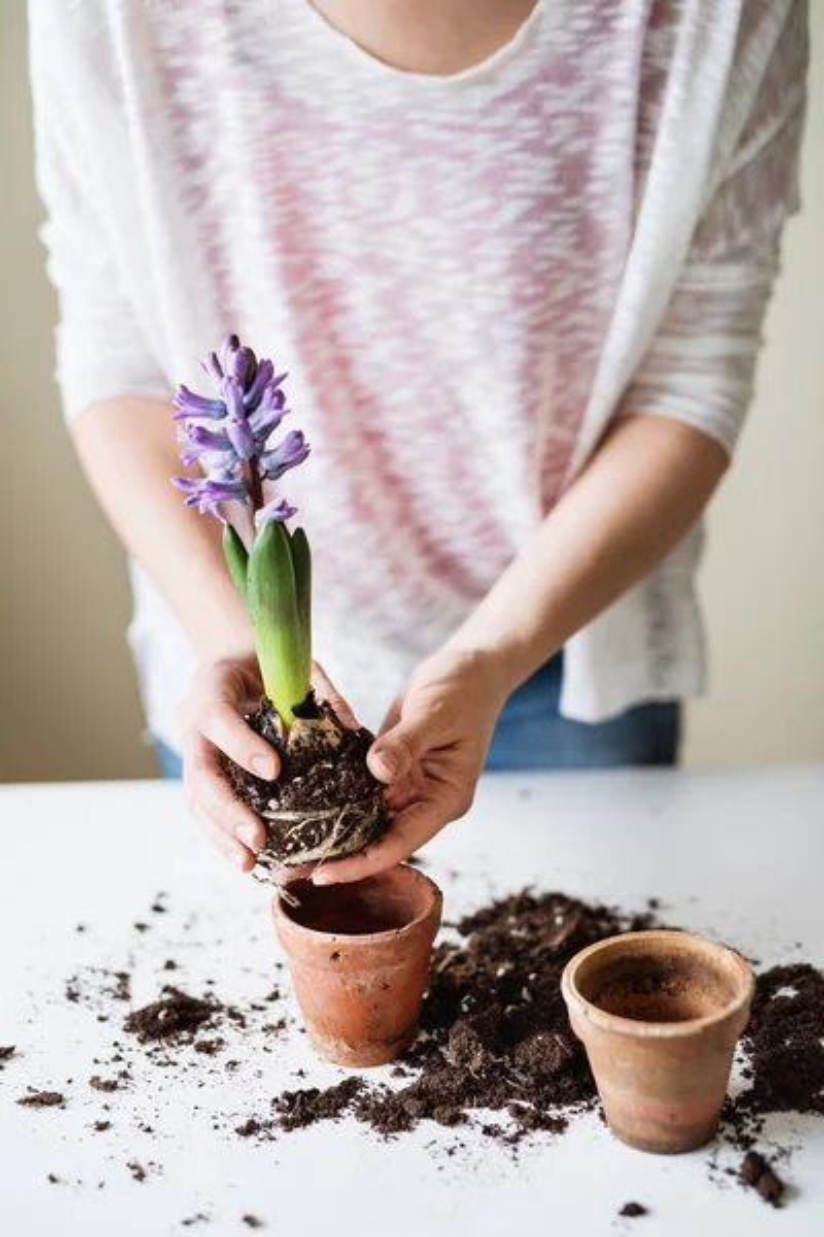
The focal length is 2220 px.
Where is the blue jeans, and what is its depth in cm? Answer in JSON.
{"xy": [555, 732], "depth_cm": 154.1}
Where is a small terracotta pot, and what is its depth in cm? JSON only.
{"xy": [660, 1031], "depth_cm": 107.8}
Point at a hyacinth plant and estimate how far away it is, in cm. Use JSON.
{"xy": [277, 615], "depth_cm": 115.2}
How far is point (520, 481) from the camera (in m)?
1.427
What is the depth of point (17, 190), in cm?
194.1
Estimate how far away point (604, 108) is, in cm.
135.6
